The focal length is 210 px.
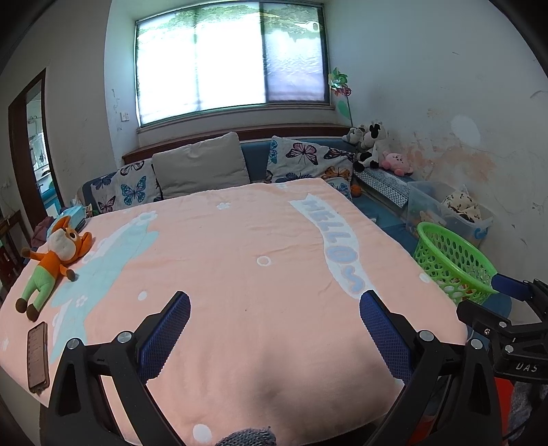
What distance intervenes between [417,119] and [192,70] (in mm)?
2034

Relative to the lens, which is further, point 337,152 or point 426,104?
point 337,152

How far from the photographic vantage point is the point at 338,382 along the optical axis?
182 mm

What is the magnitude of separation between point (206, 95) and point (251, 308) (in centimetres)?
215.6

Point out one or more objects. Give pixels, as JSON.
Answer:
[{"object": "phone", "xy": [37, 355]}, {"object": "orange plush toy", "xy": [55, 250]}]

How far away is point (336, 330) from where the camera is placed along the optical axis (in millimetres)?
245

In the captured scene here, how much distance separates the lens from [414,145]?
1.04 meters

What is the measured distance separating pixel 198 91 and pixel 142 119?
65.8cm

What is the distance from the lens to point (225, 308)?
0.29 m

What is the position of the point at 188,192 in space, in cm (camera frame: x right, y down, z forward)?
(-53.8, -25.3, 124.0)

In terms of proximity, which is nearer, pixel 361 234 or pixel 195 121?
pixel 361 234

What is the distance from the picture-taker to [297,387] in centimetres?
18.3

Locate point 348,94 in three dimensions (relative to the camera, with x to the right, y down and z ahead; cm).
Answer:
(58.7, -109.1, 132.2)

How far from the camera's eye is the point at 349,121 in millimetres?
1661

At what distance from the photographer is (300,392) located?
177 millimetres

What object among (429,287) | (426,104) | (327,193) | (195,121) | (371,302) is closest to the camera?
(371,302)

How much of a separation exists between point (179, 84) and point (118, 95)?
0.66 metres

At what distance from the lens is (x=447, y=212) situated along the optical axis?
0.65 meters
